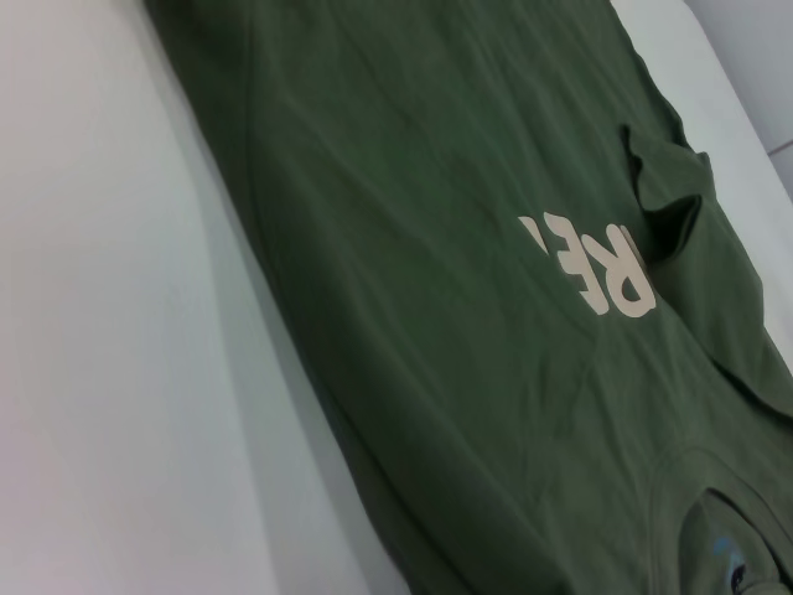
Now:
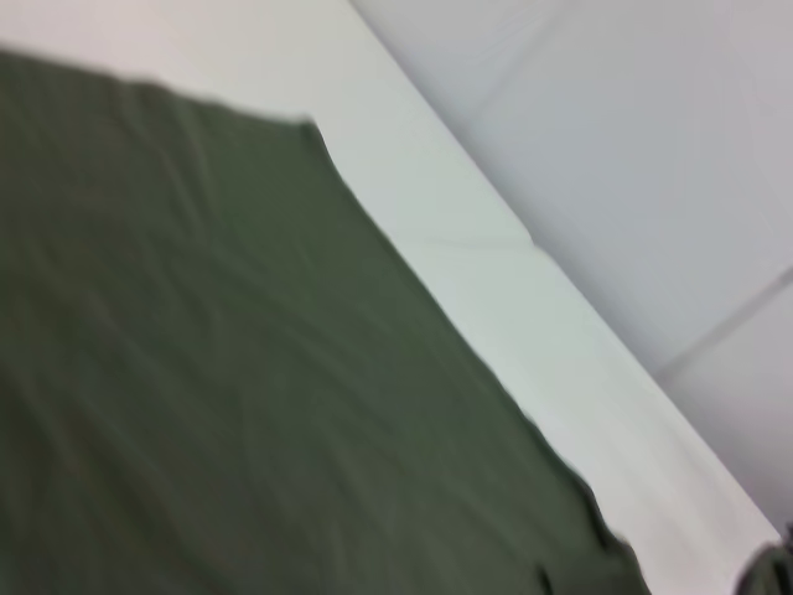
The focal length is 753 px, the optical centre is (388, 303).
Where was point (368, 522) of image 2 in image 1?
[532, 58]
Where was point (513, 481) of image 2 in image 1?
[641, 114]
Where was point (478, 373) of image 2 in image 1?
[624, 36]
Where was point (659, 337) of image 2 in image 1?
[777, 113]
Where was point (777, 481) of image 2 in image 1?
out of view
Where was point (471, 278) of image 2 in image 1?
out of view
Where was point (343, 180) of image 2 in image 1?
out of view
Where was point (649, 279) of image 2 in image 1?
[784, 53]
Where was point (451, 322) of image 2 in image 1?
out of view
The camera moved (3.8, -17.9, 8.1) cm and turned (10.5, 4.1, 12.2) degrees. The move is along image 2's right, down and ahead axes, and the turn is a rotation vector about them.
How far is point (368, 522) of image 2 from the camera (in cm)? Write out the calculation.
Match in image 1: (532, 58)
Lens distortion: small
Without the rotation = (532, 58) rotated by (-10.5, -4.1, -12.2) degrees = (434, 186)
Shift in y = 186 - 522 = -336 px
Pixels from centre = 186 - 303 = -117 px
Depth = (focal length · move down - pixels from centre · move ahead) / shift = (753 · (-17.9) - (-117) · 8.1) / (-336) = (-13478.7 - (-947.7)) / (-336) = -12531 / (-336) = 37.3 cm
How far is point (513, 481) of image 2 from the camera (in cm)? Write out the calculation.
Match in image 1: (641, 114)
Lens distortion: small
Without the rotation = (641, 114) rotated by (-10.5, -4.1, -12.2) degrees = (547, 216)
Shift in y = 216 - 481 = -265 px
Pixels from centre = 216 - 303 = -87 px
Depth = (focal length · move down - pixels from centre · move ahead) / shift = (753 · (-17.9) - (-87) · 8.1) / (-265) = (-13478.7 - (-704.7)) / (-265) = -12774 / (-265) = 48.2 cm
